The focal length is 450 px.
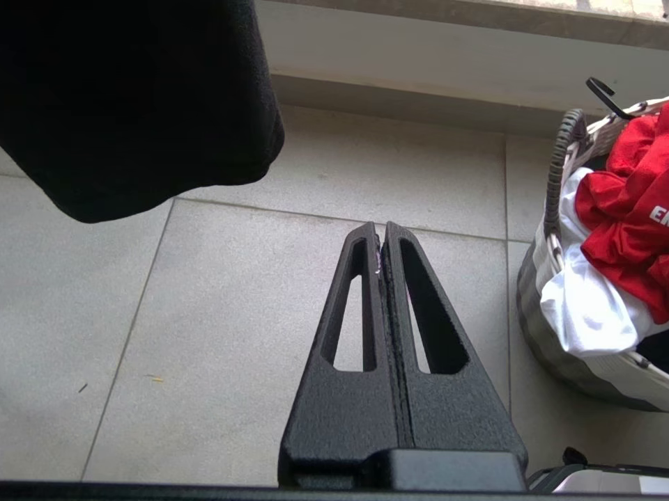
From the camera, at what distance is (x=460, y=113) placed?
0.856 meters

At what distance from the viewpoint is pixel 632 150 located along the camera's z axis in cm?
43.8

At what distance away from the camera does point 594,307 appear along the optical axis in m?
0.386

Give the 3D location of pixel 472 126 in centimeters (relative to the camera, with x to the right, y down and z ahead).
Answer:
(26.8, -24.2, 88.4)

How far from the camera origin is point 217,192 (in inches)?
31.96

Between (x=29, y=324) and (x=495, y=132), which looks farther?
(x=495, y=132)

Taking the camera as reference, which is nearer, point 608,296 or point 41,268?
point 608,296

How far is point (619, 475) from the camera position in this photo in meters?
0.413

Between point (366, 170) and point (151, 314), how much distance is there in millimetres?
447

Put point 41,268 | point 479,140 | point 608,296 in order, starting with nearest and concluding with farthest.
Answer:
point 608,296, point 41,268, point 479,140

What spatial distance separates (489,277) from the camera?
75.9cm

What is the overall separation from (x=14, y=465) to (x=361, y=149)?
0.739 meters

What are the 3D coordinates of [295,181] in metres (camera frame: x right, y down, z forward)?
(-0.074, -0.125, 0.825)

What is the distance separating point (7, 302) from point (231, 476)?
17.98 inches

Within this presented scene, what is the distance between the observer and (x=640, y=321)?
385 mm

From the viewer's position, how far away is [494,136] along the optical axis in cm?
88.1

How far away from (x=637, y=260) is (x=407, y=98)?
560 mm

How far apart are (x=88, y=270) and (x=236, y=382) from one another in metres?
0.316

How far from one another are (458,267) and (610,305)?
38.1cm

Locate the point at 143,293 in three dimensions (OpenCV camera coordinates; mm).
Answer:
(-313, 69, 733)

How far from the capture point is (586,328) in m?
0.380

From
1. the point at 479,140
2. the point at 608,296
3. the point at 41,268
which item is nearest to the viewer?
the point at 608,296

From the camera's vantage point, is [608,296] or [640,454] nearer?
[608,296]
